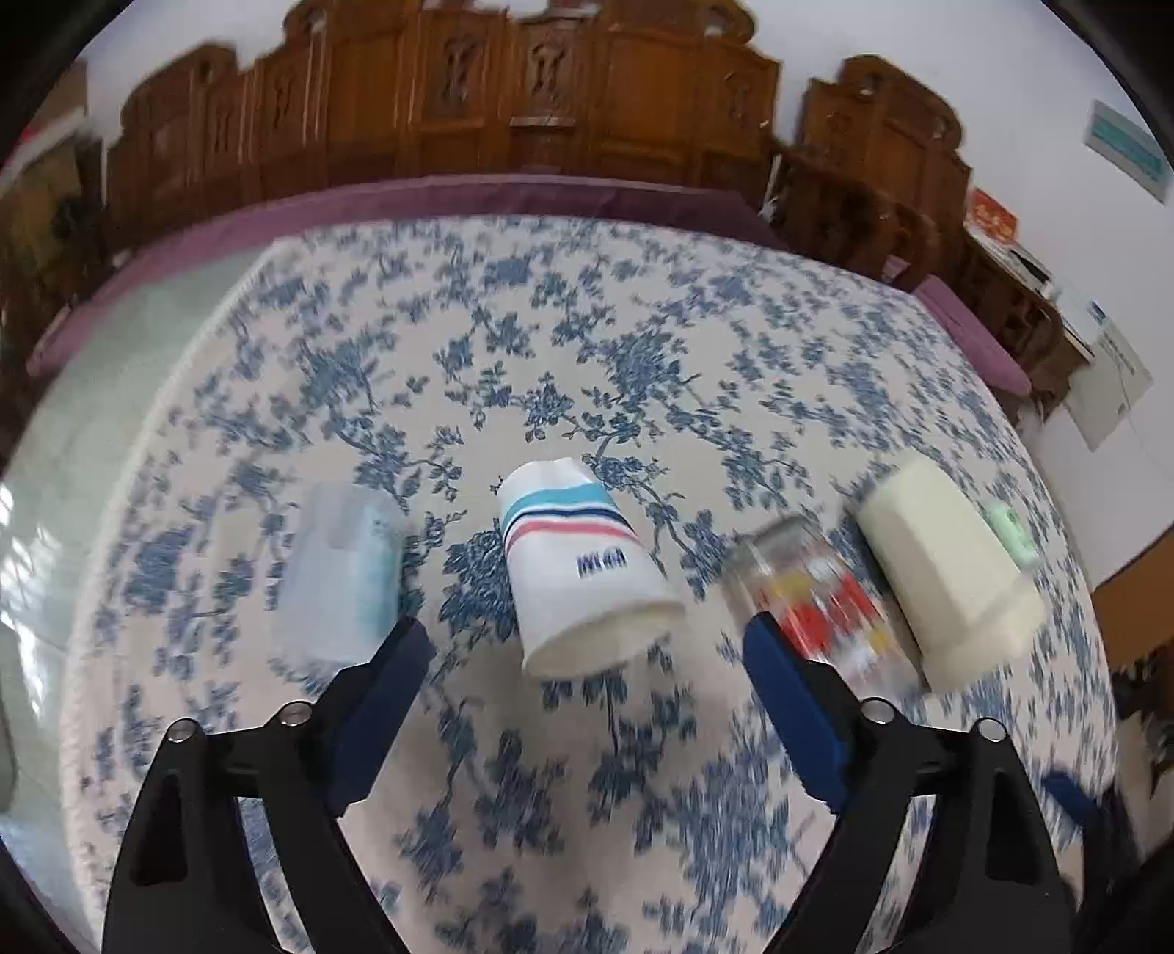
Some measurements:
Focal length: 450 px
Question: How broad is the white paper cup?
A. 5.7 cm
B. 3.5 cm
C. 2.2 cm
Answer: A. 5.7 cm

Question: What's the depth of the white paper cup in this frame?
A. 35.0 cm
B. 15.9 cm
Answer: B. 15.9 cm

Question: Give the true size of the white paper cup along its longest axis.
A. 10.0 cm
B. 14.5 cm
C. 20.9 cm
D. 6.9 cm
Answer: A. 10.0 cm

